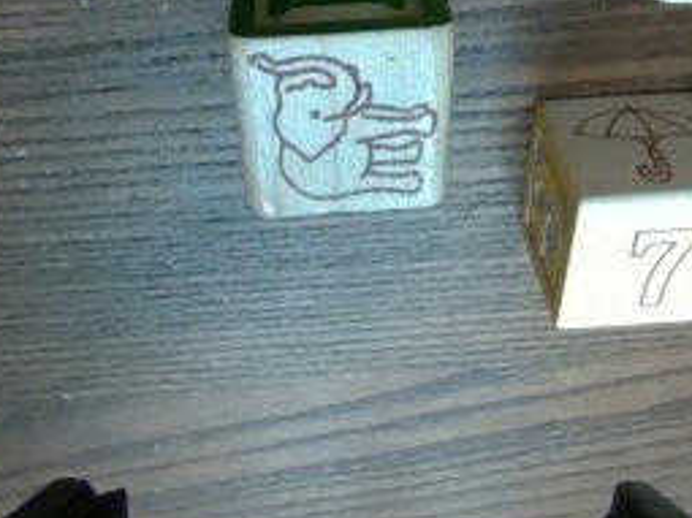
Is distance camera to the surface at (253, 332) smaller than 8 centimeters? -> no
